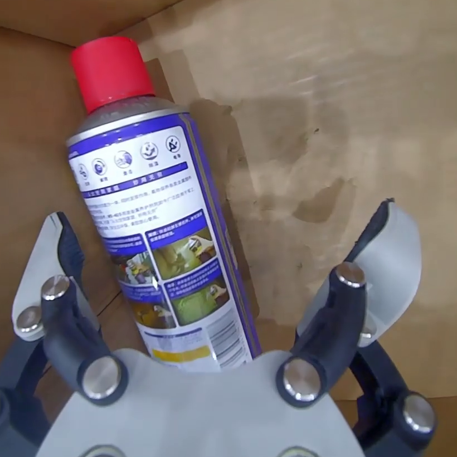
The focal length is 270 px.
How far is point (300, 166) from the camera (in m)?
0.150
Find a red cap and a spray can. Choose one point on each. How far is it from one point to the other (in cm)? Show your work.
Red cap: at (112, 72), depth ≈ 11.4 cm
Spray can: at (156, 202), depth ≈ 11.1 cm
Gap in the image plane ≈ 5.9 cm
Depth gap = 11.4 - 11.1 = 0.3 cm
Distance = √(gap in the image plane² + depth gap²) = √(5.9² + 0.3²) = 5.9 cm
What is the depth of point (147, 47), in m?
0.151
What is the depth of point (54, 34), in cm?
13.0
